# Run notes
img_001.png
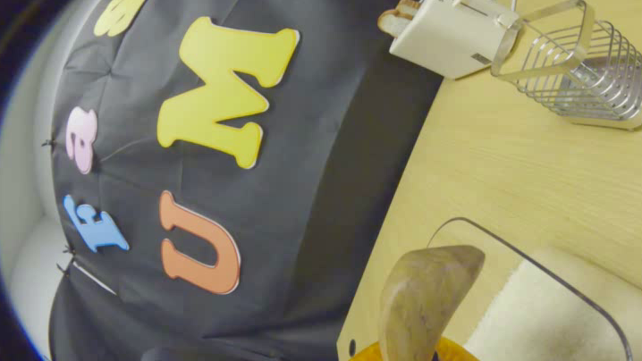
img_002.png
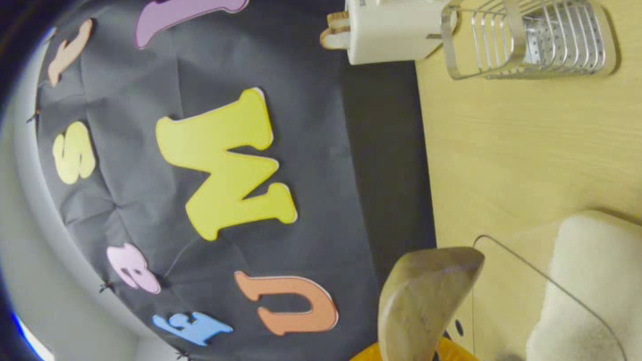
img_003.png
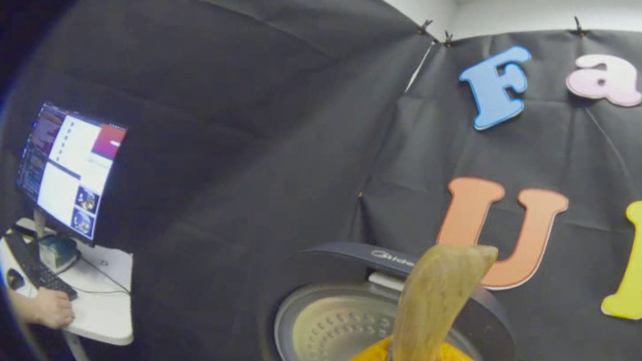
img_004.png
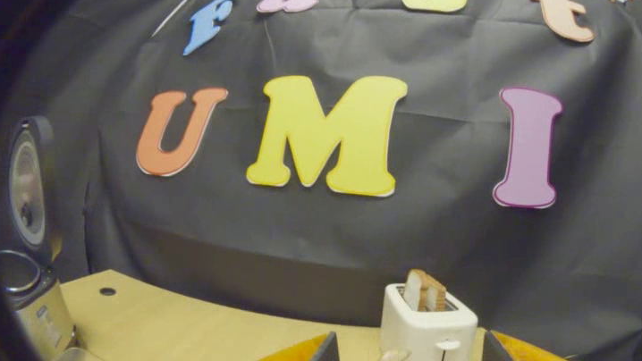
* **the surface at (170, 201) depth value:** 0.757 m
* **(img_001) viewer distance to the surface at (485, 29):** 0.357 m
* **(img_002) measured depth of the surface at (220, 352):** 0.929 m
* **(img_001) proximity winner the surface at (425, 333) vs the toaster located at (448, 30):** the surface at (425, 333)
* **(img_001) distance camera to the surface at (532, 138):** 0.284 m
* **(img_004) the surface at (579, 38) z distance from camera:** 0.513 m
